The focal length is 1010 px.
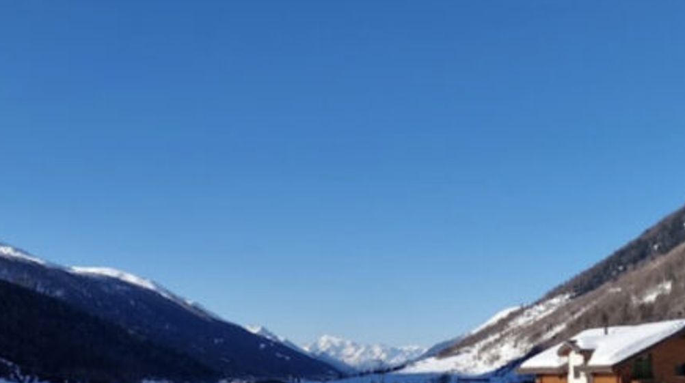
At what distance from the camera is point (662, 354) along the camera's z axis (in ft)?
139

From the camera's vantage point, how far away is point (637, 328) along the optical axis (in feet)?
146

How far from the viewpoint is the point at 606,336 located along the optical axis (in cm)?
4514

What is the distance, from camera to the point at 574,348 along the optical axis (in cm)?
4455

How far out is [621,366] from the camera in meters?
41.1
